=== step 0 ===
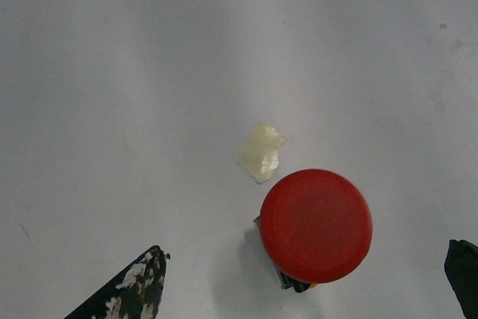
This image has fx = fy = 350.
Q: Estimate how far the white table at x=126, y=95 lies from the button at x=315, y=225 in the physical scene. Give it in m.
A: 0.145 metres
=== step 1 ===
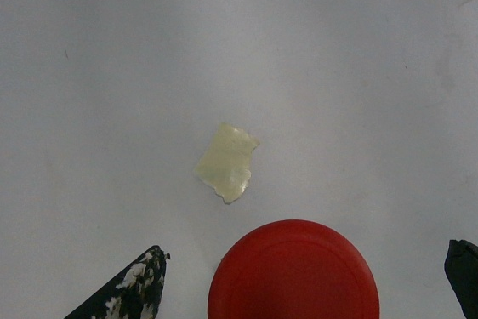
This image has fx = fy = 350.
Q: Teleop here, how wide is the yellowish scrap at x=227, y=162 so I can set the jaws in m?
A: 0.022 metres
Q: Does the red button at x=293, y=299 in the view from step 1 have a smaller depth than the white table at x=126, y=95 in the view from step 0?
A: Yep
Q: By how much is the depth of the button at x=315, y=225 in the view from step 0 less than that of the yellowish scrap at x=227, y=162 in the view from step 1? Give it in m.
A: 0.042 metres
